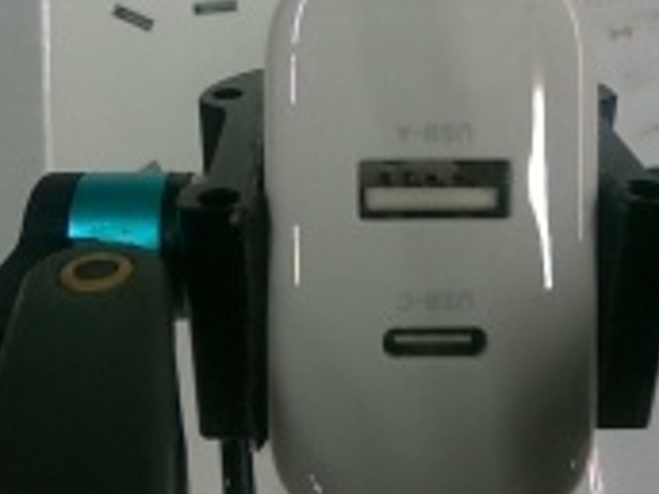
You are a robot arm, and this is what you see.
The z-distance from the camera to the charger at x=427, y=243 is 3.4 inches.
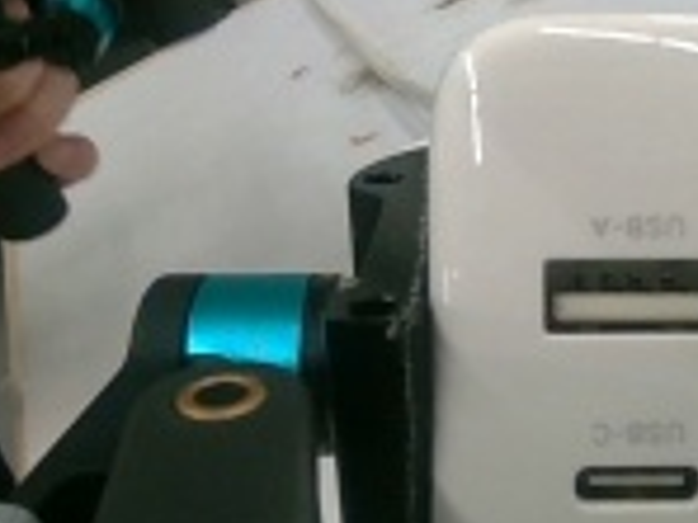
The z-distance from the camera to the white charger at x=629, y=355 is 3.2 inches.
